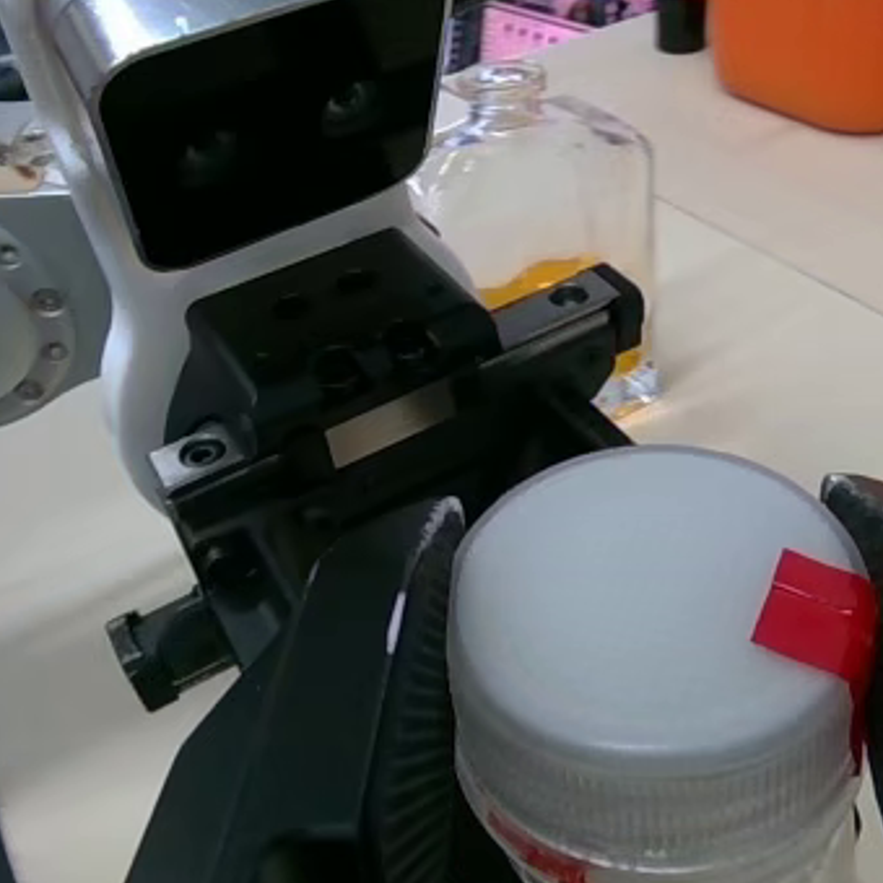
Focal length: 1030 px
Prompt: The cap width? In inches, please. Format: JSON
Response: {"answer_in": 1.1}

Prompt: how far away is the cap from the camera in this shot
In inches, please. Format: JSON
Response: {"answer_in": 2.9}

